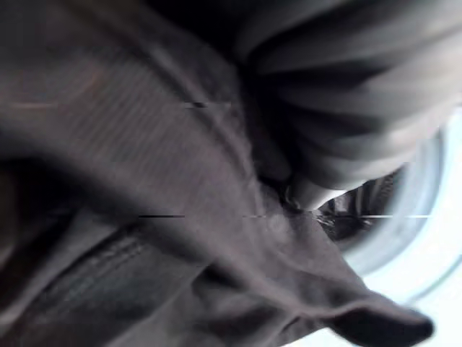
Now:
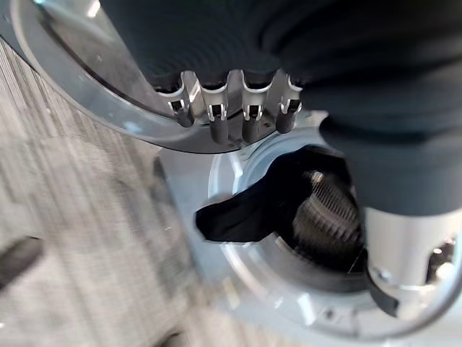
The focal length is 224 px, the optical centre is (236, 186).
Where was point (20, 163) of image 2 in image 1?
out of view
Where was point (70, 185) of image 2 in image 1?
out of view
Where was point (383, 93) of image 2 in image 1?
on the gripper
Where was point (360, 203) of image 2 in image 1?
on the gripper
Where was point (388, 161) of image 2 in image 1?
on the gripper
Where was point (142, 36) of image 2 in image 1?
on the gripper
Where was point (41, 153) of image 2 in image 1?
out of view
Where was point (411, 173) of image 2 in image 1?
on the gripper
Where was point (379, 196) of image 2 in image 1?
on the gripper
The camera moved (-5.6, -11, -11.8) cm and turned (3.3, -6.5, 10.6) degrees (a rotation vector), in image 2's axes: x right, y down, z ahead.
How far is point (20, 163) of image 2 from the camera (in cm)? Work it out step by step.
In image 1: out of view, so can't triangulate
Depth by eye ≈ 47.4 cm
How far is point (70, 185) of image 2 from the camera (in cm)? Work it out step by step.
In image 1: out of view, so can't triangulate
Depth by eye ≈ 52.9 cm
